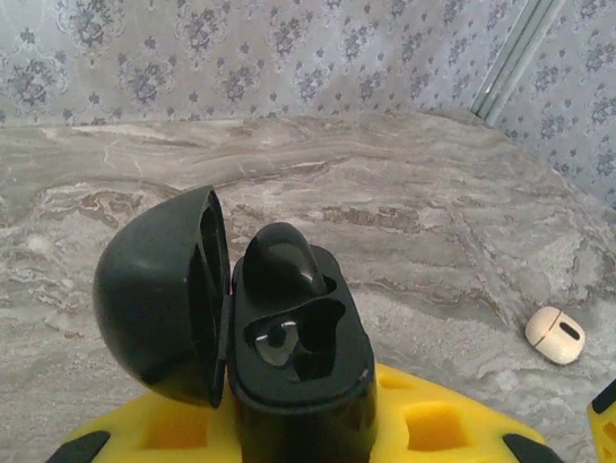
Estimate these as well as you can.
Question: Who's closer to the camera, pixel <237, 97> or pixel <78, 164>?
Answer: Pixel <78, 164>

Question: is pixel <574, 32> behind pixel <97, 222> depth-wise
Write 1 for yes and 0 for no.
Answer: 1

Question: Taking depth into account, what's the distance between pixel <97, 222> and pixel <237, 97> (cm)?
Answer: Around 28.4 cm

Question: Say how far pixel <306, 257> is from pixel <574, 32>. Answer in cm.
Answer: Around 87.7 cm

